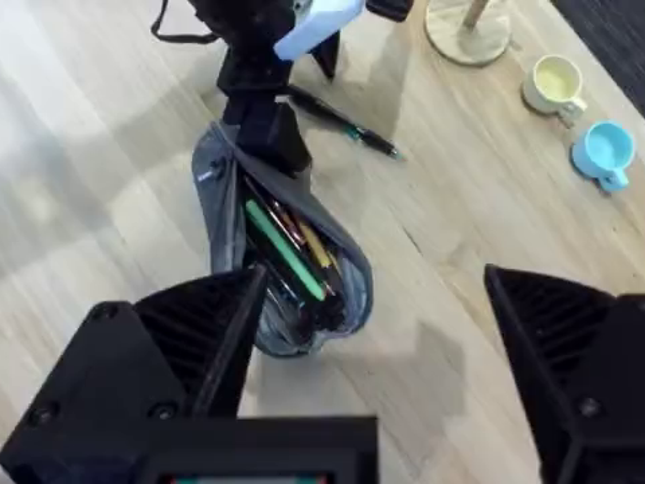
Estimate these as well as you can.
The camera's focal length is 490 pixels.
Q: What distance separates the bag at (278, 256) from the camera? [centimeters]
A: The bag at (278, 256) sits about 45.4 cm away.
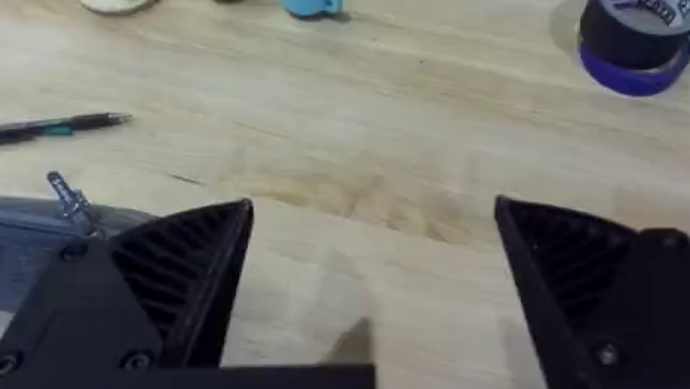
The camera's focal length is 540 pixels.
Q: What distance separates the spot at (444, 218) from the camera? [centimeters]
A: The spot at (444, 218) sits about 45.6 cm away.
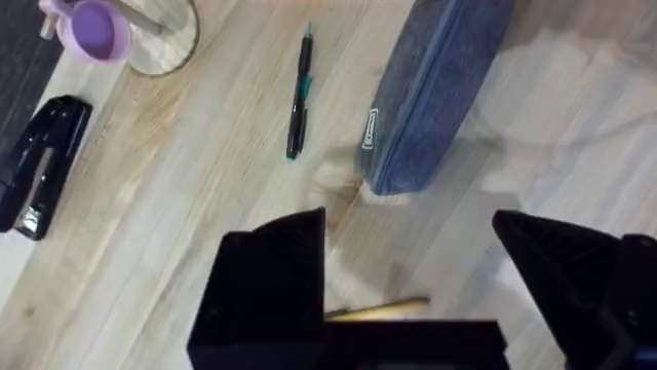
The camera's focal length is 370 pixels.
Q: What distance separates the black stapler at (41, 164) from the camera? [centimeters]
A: The black stapler at (41, 164) sits about 44.4 cm away.
